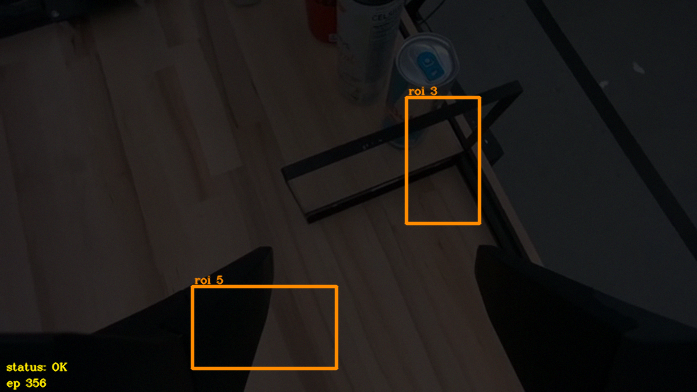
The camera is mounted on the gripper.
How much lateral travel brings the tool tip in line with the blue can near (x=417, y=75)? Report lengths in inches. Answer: 1.9 inches right
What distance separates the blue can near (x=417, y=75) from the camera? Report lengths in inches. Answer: Approximately 11.1 inches
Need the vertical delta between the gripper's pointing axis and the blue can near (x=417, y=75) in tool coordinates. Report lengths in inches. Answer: 1.9 inches up
